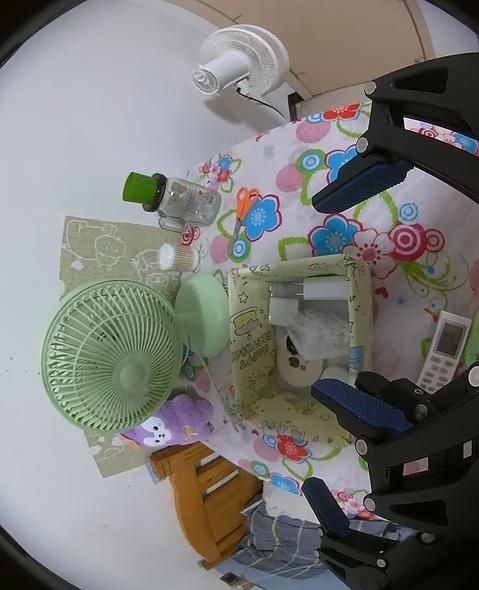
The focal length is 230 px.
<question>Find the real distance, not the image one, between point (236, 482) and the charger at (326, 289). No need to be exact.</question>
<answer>~86cm</answer>
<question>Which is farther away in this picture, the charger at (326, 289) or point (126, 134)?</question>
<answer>Point (126, 134)</answer>
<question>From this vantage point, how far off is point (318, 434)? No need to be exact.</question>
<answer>~21cm</answer>
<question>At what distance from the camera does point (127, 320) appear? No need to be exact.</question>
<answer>~23cm</answer>
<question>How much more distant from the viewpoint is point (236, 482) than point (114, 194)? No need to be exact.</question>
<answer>~28cm</answer>
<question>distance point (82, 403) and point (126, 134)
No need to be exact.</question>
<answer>~56cm</answer>
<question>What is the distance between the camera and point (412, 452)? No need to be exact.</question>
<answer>~4cm</answer>
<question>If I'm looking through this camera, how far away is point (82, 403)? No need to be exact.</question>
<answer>~19cm</answer>
